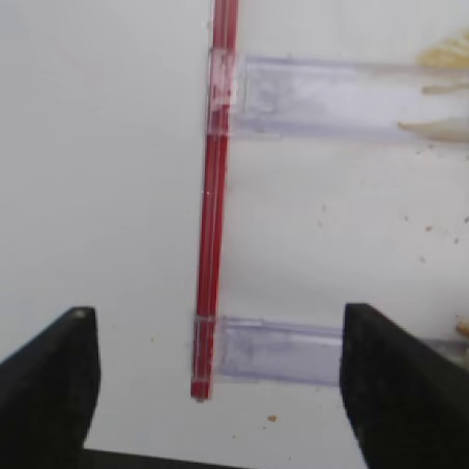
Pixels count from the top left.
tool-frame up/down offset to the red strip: Up by 0.064 m
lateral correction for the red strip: Right by 0.005 m
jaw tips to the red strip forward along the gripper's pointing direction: 0.141 m
